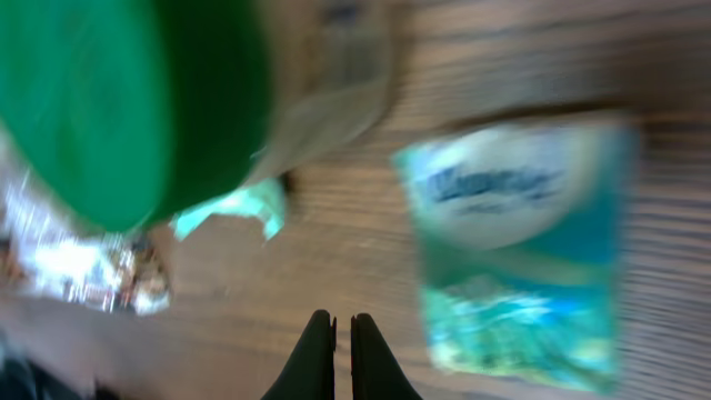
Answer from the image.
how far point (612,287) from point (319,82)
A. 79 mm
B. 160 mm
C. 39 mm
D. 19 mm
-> A
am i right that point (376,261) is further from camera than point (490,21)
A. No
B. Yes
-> B
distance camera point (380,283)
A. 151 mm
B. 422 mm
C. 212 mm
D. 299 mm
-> A
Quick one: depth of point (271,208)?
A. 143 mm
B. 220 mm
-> A
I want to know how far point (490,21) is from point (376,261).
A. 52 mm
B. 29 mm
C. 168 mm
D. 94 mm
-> D
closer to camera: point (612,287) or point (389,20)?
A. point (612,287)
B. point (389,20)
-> A
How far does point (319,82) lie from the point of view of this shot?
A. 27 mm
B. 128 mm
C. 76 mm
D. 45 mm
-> C
